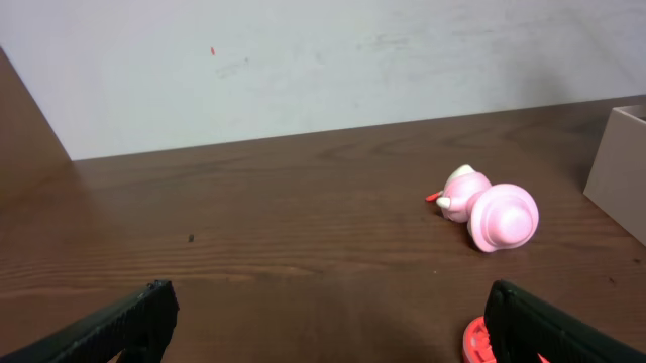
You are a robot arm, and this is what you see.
Input: Left or right: which way does the box located at 616,188 travel to reach the pink toy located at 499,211 in this shot?
Output: Left.
Input: With a forward move of 8 cm, do the fingertips end up beyond where they'd be level with the pink toy?
Output: No.
